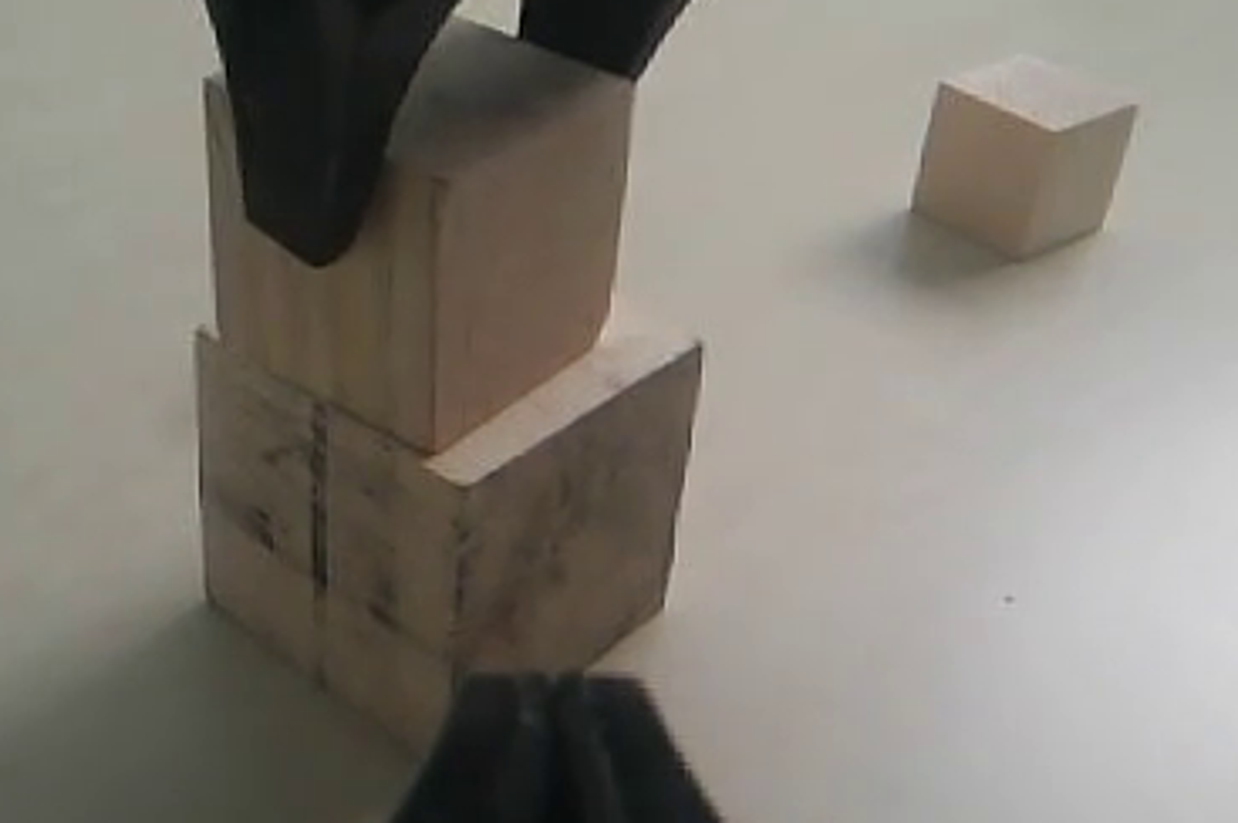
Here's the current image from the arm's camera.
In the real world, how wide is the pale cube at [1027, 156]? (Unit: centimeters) 7
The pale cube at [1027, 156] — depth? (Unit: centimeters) 55
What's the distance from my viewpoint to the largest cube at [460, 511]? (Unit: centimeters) 32
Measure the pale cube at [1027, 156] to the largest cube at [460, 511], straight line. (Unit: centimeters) 30
